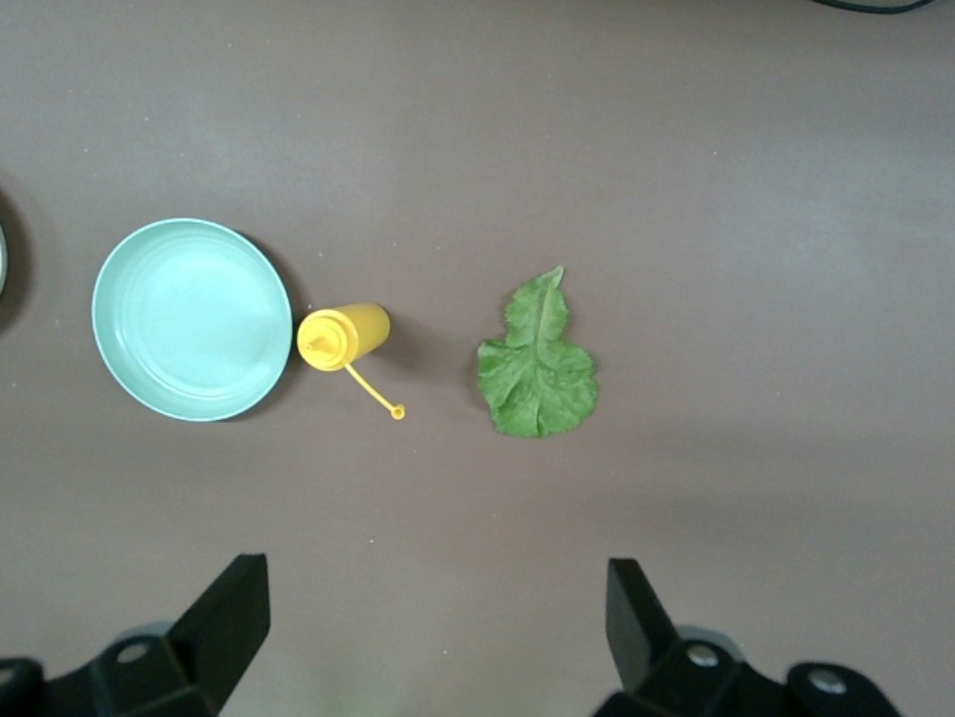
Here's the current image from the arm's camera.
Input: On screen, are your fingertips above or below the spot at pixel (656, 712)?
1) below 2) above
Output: 2)
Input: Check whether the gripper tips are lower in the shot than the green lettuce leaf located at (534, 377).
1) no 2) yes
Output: 2)
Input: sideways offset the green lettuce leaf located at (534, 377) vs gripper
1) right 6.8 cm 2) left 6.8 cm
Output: 1)
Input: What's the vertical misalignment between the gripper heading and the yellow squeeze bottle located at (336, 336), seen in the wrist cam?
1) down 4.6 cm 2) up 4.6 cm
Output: 2)
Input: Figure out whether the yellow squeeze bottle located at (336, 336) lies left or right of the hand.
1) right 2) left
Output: 2)
